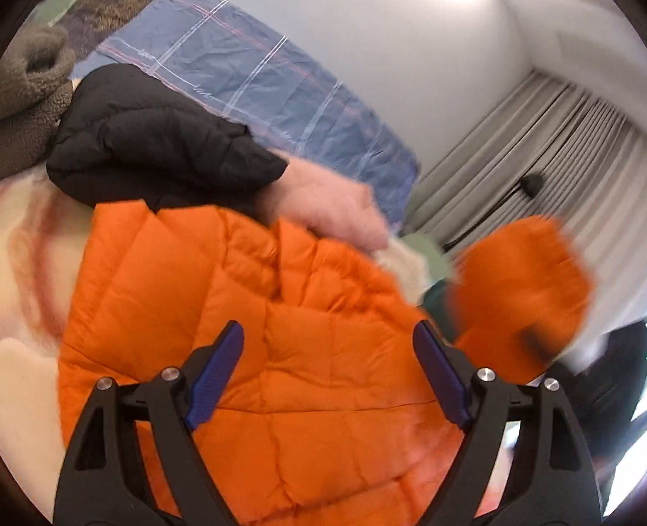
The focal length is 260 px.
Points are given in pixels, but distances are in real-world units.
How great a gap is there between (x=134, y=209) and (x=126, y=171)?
0.063 metres

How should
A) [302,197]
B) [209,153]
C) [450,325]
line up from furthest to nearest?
[450,325] → [302,197] → [209,153]

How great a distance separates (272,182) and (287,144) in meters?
0.647

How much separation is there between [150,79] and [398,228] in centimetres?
124.0

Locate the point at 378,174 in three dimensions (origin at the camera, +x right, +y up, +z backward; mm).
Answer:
(257, 416, -1136)

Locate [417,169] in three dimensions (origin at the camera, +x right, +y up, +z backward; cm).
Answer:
(52.5, 52.0, -130.2)

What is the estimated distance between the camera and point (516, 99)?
1.201 meters

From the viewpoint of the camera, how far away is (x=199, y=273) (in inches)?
5.97

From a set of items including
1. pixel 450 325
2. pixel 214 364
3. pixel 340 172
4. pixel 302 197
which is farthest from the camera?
pixel 340 172

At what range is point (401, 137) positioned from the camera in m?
1.321

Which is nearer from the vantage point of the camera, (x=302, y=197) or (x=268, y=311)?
(x=268, y=311)

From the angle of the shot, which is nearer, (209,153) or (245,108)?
(209,153)

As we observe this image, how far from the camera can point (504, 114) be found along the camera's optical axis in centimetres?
125.9

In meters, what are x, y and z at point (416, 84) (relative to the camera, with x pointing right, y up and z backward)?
(0.512, 0.979, -1.089)

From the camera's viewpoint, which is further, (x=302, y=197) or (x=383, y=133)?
(x=383, y=133)

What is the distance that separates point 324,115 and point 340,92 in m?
0.150

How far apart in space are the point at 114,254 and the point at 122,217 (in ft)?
0.083

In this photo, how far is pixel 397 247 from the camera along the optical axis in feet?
2.728

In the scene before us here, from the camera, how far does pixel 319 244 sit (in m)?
0.268

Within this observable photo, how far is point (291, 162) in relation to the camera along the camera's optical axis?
1.136 ft

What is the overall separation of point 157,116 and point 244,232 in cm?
13.0

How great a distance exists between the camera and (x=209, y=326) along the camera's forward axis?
14.3 centimetres

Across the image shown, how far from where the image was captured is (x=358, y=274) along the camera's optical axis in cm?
29.9
